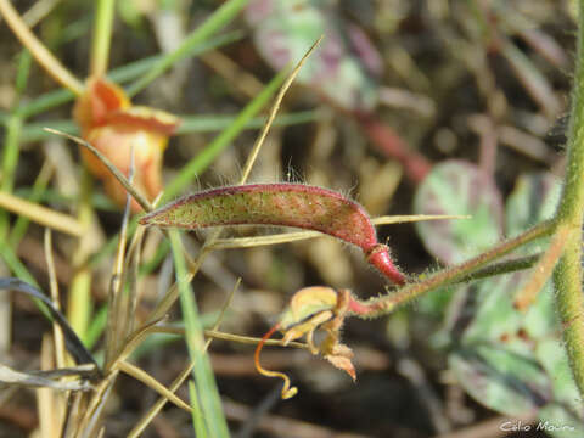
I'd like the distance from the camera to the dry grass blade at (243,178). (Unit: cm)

Approx. 12.1 centimetres.

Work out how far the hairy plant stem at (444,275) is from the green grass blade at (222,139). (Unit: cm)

Approx. 5.1 centimetres.

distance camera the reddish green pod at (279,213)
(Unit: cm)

Approx. 11.0 centimetres.

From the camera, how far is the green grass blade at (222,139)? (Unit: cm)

Approx. 14.9 centimetres.

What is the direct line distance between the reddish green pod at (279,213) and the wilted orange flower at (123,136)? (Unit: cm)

Approx. 4.6 centimetres.

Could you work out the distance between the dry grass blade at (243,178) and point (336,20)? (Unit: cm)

Approx. 9.1 centimetres.

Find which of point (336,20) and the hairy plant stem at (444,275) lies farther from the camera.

Point (336,20).

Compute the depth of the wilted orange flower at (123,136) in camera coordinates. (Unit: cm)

Approx. 14.7 centimetres.

